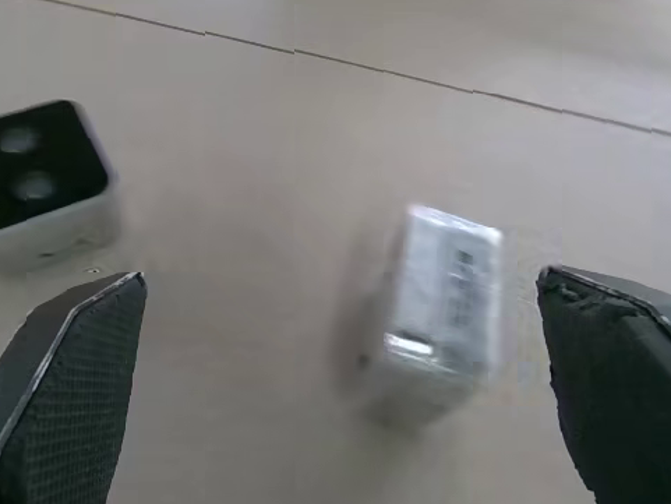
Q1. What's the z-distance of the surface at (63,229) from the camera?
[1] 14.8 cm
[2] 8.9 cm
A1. [1] 14.8 cm

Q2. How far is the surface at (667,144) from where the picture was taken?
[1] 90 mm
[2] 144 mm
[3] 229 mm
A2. [3] 229 mm

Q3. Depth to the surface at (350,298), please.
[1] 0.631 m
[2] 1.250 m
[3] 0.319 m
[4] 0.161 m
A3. [4] 0.161 m

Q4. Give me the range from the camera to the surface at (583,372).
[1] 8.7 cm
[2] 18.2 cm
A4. [1] 8.7 cm

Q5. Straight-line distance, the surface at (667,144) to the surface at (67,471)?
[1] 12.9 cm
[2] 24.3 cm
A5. [2] 24.3 cm

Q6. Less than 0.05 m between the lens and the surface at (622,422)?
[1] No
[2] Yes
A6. [1] No

